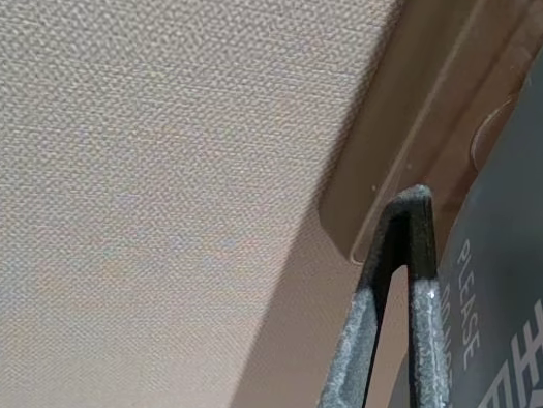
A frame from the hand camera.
**Please report the distance between the lens and the spot at pixel (x=170, y=256). No need to be exact. Write numbers in words.**
twenty-one centimetres

**So how far away from us is the spot at pixel (x=409, y=111) in this picture? No need to be exact. Write numbers in words.**
sixteen centimetres

**Report the depth value at the spot at pixel (x=3, y=405). No need to be exact. Write numbers in words.**
twenty-five centimetres

